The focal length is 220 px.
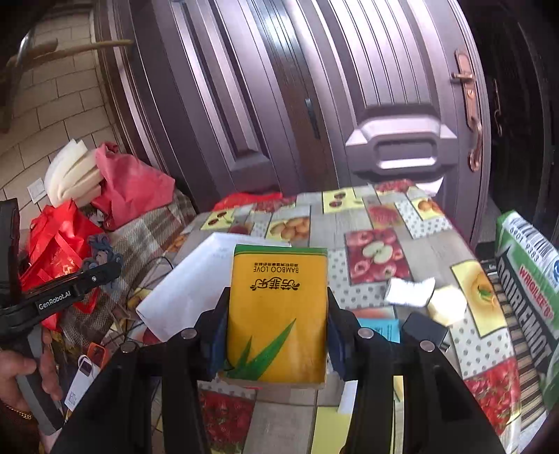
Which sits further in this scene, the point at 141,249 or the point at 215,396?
the point at 141,249

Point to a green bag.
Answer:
(528, 279)

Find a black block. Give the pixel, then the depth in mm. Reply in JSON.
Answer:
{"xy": [425, 330], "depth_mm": 205}

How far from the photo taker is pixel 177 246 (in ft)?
2.04

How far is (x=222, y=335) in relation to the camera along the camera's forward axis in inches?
3.33

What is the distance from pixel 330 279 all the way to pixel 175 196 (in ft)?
2.22

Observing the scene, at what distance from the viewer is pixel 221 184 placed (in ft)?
3.12

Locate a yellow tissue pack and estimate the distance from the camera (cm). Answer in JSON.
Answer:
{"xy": [280, 307], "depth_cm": 9.5}

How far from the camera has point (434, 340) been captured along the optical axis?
0.621ft

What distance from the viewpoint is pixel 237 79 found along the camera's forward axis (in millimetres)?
654

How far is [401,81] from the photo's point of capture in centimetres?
52.7

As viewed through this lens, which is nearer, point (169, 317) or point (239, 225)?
point (169, 317)

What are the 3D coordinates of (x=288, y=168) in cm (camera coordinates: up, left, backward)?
(29.1, -2.7, -84.2)

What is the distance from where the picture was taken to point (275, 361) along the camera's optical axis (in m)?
0.09

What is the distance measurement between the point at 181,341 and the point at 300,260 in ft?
0.22

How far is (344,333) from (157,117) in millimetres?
1052

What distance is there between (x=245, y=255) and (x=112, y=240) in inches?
26.44

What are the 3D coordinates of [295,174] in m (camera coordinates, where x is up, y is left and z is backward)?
(0.268, -0.057, -0.850)

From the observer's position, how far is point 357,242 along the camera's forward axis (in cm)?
42.8

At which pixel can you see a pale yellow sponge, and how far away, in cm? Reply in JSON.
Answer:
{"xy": [447, 306], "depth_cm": 22.7}

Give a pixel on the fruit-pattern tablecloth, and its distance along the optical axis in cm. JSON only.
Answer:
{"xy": [377, 251], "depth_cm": 39.0}

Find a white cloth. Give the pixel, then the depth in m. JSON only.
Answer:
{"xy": [411, 292], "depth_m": 0.264}

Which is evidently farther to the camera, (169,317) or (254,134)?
(254,134)
